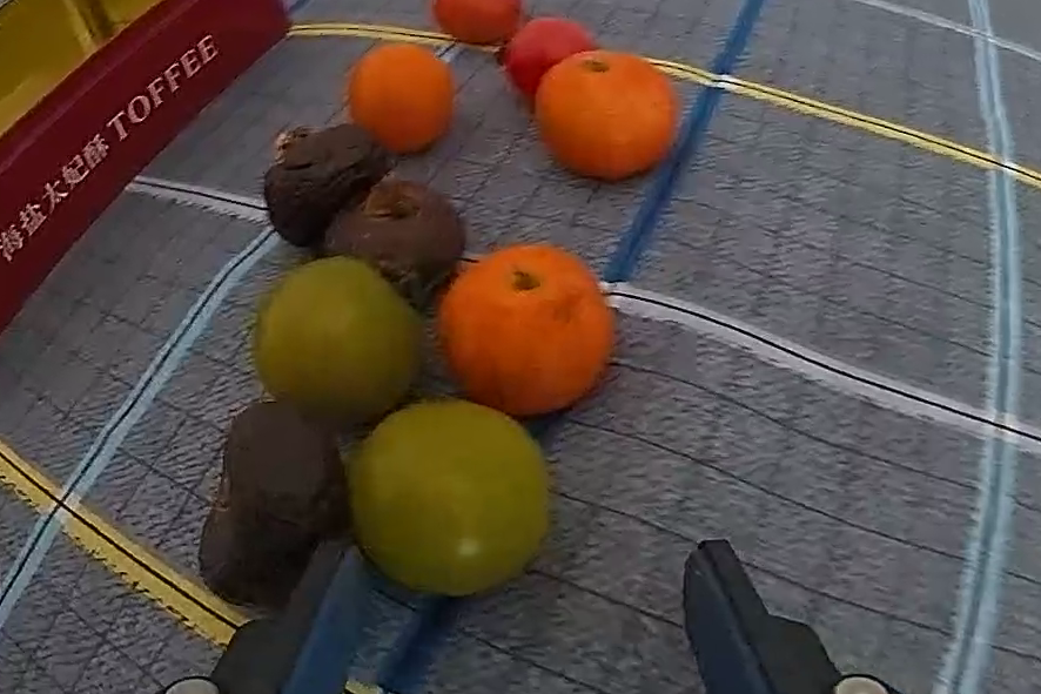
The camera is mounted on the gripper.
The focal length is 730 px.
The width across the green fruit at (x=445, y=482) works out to 3.5 cm.
